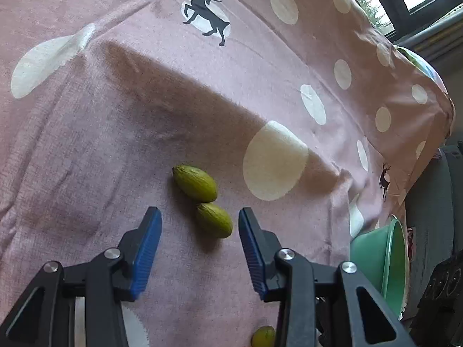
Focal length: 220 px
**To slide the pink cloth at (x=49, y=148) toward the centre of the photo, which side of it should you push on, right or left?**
left

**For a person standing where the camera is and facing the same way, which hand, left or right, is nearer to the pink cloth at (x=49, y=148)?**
left

